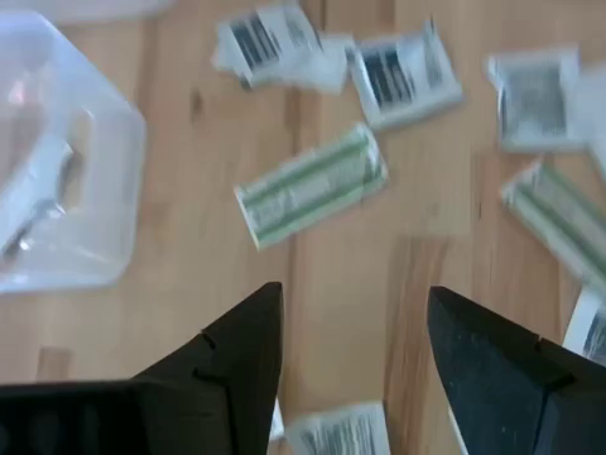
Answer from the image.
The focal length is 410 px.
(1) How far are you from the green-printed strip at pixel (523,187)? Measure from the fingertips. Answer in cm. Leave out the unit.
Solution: 15.2
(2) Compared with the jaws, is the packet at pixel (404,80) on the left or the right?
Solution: right
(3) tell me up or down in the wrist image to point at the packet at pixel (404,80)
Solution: up
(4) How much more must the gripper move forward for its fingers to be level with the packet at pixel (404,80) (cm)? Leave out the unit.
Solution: 16.0
